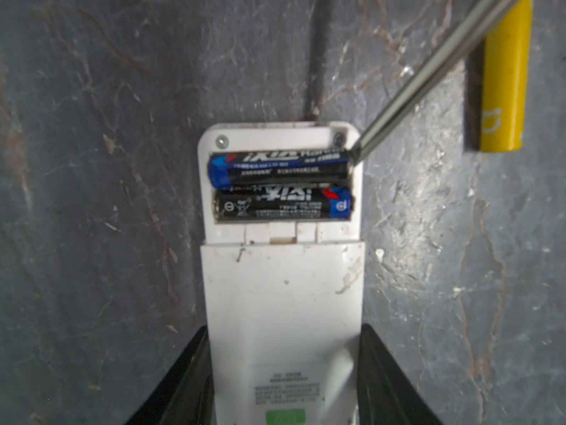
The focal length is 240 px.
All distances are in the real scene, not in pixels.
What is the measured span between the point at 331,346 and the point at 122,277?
0.091m

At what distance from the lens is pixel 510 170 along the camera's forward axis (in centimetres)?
8.5

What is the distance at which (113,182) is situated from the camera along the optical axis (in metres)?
0.095

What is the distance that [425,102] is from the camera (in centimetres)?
8.1

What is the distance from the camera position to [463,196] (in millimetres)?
88

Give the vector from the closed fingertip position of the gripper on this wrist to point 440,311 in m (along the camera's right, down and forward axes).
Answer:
(0.065, -0.010, 0.003)

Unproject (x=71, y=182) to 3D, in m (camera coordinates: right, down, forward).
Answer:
(-0.085, -0.011, 0.096)

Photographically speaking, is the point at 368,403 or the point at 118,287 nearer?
the point at 368,403

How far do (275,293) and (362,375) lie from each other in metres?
0.041

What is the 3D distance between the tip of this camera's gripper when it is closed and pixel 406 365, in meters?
0.057

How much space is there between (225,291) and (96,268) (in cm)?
6.7

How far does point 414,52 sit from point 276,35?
0.047 metres

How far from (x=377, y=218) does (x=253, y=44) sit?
0.074 m

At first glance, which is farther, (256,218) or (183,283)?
(183,283)

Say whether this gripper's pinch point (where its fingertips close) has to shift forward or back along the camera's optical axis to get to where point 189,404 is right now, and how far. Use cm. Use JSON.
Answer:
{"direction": "back", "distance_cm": 2.6}

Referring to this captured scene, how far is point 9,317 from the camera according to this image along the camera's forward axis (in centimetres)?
11.3

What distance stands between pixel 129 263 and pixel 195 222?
3.5cm

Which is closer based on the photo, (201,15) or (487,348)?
(201,15)

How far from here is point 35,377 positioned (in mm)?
120

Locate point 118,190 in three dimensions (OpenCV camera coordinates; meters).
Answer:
(-0.066, -0.008, 0.096)

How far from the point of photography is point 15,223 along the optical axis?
102mm

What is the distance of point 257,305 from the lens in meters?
0.080

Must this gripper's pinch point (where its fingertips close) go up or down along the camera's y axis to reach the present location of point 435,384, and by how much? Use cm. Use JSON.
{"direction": "down", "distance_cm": 2.3}

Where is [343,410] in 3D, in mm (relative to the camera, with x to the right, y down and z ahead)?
(22, 67, 88)

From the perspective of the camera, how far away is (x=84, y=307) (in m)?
0.109
